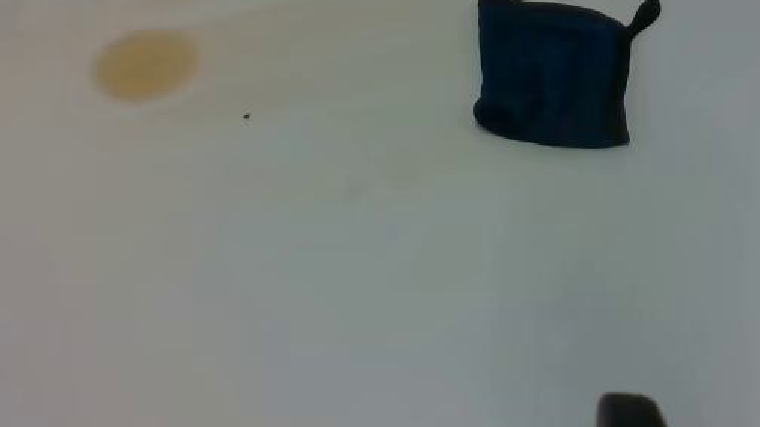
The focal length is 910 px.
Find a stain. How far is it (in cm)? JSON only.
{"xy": [145, 64], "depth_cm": 61.6}
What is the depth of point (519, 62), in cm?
60.7
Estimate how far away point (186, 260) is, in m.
0.536
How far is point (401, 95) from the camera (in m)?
0.601
